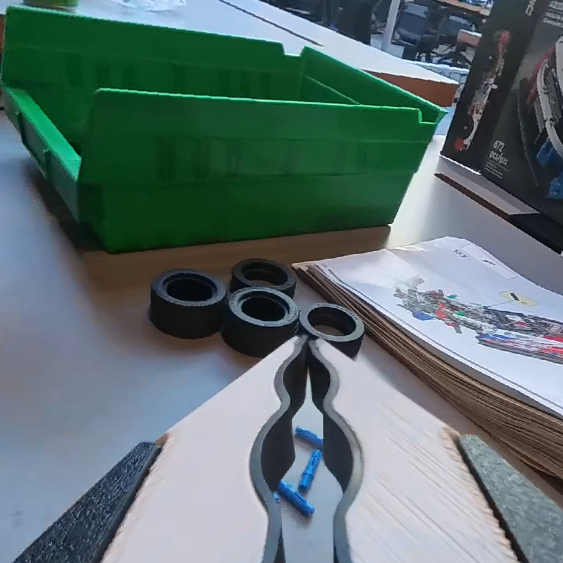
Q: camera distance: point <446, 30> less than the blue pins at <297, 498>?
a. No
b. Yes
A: a
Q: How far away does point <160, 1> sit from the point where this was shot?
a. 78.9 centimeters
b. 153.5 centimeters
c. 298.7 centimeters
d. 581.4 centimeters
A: a
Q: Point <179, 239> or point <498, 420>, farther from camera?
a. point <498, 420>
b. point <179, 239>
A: b
